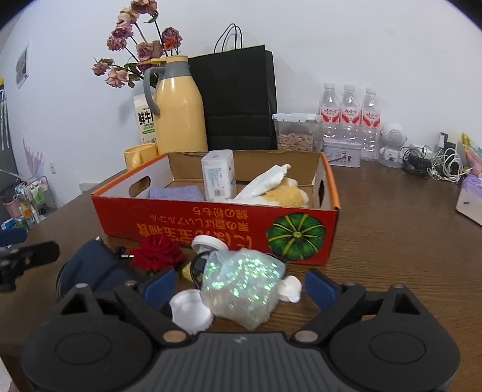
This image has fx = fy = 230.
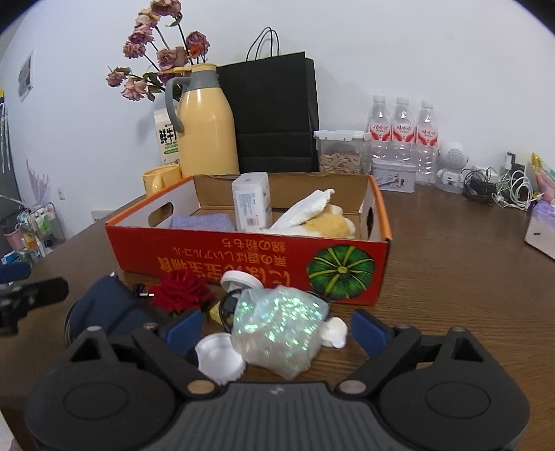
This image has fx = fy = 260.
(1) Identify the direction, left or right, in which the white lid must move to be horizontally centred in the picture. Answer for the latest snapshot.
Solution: Left.
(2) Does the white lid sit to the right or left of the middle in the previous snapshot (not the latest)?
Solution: Right.
